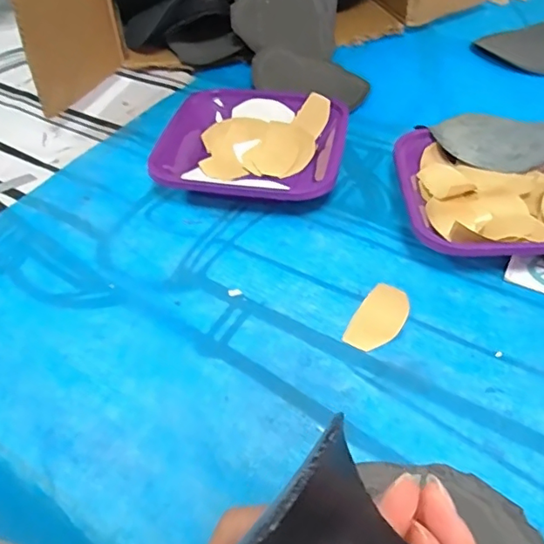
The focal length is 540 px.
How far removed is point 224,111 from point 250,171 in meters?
0.098

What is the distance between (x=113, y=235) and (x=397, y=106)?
0.385m

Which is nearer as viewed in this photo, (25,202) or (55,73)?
(25,202)

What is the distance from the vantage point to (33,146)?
628mm

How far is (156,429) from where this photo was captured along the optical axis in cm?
36.0

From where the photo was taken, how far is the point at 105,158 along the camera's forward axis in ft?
1.942

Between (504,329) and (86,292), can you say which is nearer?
(504,329)

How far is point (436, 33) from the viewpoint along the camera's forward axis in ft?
2.689

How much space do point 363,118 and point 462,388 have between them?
1.233 ft

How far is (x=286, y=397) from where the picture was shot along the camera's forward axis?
37.7 centimetres

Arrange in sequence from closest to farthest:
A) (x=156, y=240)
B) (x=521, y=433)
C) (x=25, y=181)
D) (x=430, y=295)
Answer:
1. (x=521, y=433)
2. (x=430, y=295)
3. (x=156, y=240)
4. (x=25, y=181)

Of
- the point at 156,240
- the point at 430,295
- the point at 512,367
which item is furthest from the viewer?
the point at 156,240

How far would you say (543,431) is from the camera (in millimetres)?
357

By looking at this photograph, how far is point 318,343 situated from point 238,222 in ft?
0.528

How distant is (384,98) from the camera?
0.678 metres

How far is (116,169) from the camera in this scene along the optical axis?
1.858 feet

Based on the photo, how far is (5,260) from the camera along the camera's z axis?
48.2cm

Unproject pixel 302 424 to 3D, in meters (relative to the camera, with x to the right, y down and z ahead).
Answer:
(0.020, 0.103, 0.364)

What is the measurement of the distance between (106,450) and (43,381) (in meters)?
0.080

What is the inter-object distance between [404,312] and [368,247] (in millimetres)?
83

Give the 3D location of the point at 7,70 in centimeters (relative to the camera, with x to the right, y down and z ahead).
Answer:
(-38.1, -29.1, 77.7)

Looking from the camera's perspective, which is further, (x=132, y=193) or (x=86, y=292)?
(x=132, y=193)

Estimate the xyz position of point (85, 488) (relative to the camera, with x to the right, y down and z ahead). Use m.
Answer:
(-0.116, 0.135, 0.335)
